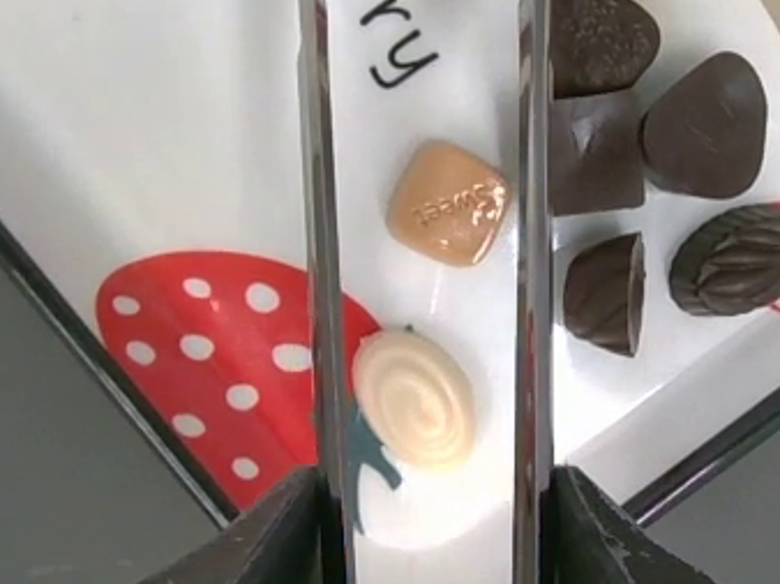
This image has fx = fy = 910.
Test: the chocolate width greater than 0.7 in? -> yes
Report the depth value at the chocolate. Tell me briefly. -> I'd estimate 8.4 in.
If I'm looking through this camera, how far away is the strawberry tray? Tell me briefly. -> Looks like 8.2 in.
